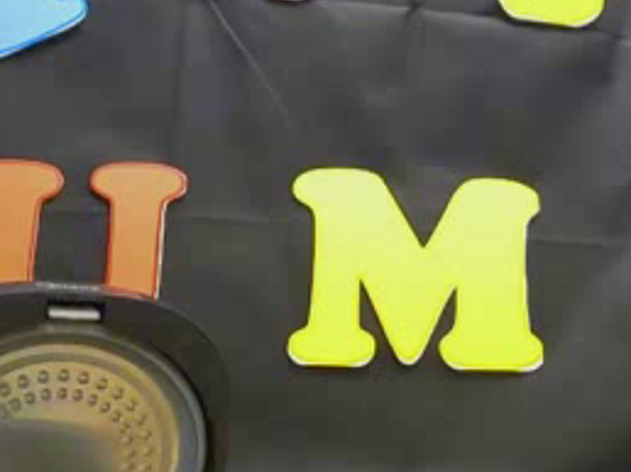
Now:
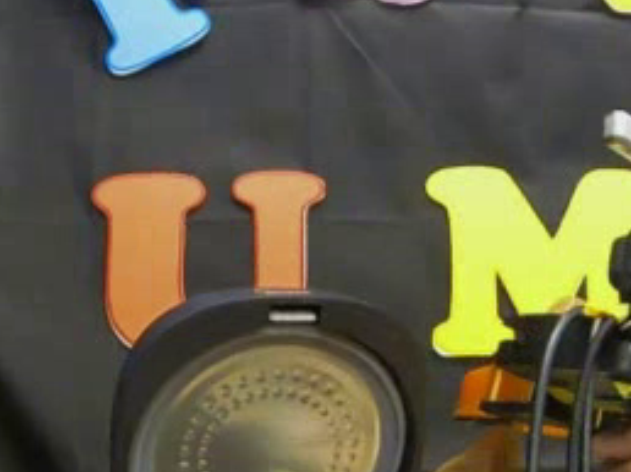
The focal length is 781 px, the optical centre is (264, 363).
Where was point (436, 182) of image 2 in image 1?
[304, 182]
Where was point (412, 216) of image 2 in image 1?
[275, 217]
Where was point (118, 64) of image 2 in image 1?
out of view
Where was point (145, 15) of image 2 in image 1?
out of view
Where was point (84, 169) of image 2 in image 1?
out of view
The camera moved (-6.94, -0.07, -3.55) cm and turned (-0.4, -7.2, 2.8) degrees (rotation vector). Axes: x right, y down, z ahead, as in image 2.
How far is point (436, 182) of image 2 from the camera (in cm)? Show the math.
Same point in image 1: (304, 182)
Lens distortion: too large to triangulate
Depth ≈ 96.2 cm
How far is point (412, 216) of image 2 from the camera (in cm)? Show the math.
Same point in image 1: (275, 217)
Lens distortion: too large to triangulate
Depth ≈ 96.4 cm
